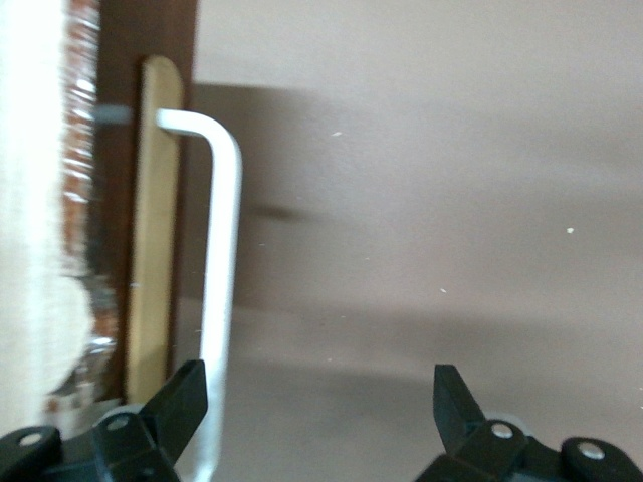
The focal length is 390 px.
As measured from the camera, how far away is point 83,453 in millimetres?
105

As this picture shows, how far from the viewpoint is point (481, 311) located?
0.300 meters

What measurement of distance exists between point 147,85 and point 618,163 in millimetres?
314

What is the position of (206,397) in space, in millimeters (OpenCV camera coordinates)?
(-47, 61, 156)

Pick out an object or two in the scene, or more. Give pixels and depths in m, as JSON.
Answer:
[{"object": "white handle", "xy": [222, 261], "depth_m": 0.163}]

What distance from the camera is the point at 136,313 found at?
14.9 cm

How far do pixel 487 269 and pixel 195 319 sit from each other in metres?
0.236

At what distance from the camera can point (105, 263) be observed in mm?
137

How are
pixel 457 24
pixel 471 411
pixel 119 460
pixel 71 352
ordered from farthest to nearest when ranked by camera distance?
1. pixel 457 24
2. pixel 71 352
3. pixel 471 411
4. pixel 119 460

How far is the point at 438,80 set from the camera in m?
0.289

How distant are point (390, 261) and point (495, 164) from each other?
10.7 centimetres

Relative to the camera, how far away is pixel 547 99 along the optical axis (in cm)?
28.4

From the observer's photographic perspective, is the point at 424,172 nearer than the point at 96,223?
No

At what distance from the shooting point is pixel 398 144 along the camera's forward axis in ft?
0.968

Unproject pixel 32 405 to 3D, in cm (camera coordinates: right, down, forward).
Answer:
(-11.5, 6.3, 15.2)

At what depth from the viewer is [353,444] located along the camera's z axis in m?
0.317

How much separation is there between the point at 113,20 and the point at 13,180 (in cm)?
9.0

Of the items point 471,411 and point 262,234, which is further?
point 262,234
